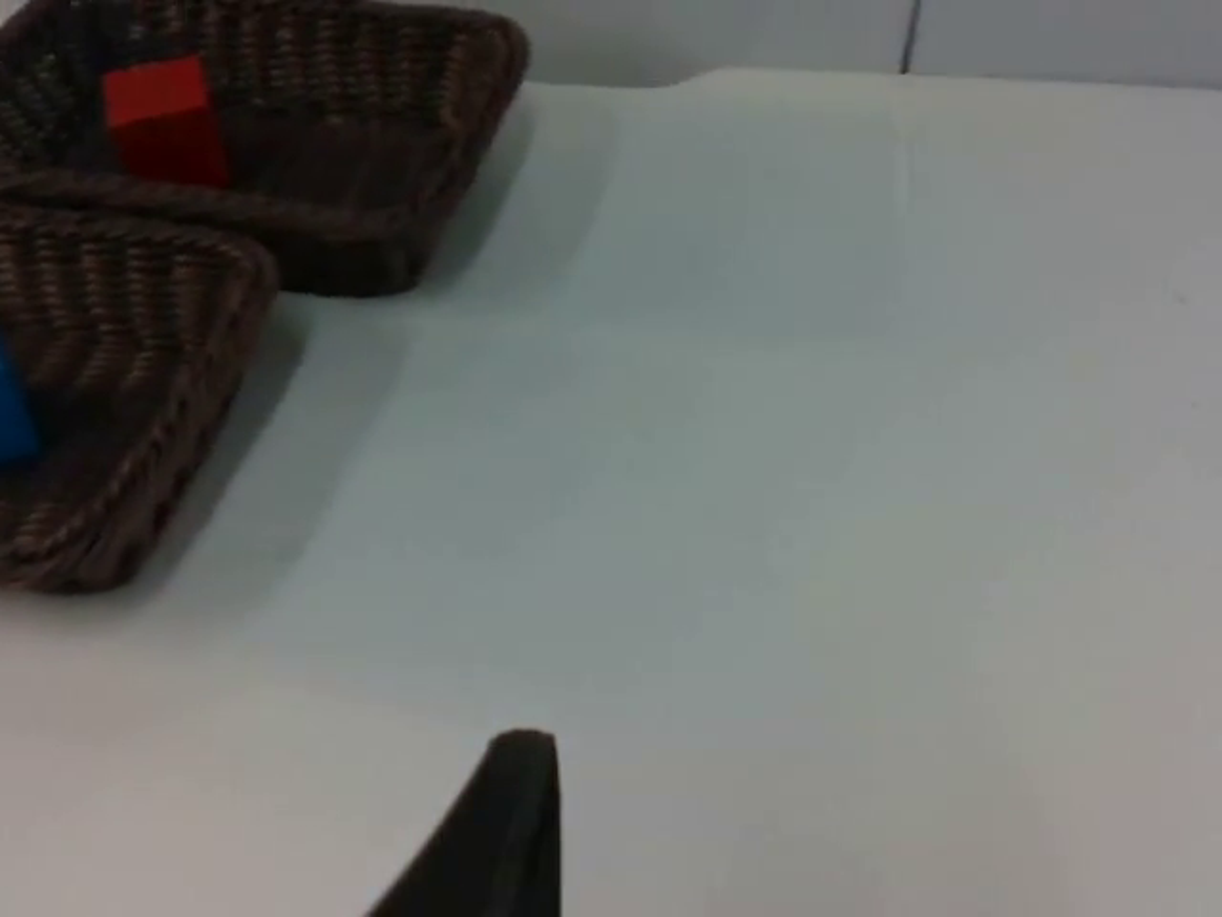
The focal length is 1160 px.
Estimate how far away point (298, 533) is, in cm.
50.0
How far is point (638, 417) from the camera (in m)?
0.54
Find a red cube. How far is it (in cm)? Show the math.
Location: (163, 125)
Opposite edges: (112, 140), (217, 117)
Span in pixels = sqrt((217 - 112)**2 + (140 - 117)**2) = 107 px
Real span ~ 5.2 cm
Distance = focal length * real span / span in pixels = 1160 * 5.2 / 107 = 56.4 cm
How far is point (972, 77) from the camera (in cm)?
71.6
